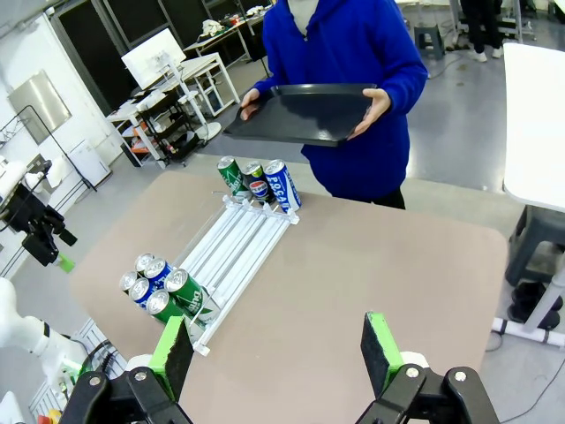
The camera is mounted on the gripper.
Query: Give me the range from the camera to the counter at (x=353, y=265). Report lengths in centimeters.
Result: 63
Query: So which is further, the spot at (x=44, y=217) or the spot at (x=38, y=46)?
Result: spot at (x=38, y=46)
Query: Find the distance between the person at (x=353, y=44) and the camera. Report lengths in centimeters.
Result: 65
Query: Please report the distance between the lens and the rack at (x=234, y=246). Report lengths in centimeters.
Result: 77
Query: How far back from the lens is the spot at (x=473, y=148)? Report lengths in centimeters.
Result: 199
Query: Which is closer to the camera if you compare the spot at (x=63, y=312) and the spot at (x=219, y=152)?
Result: spot at (x=63, y=312)
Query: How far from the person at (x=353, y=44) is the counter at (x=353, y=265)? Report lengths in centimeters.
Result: 49
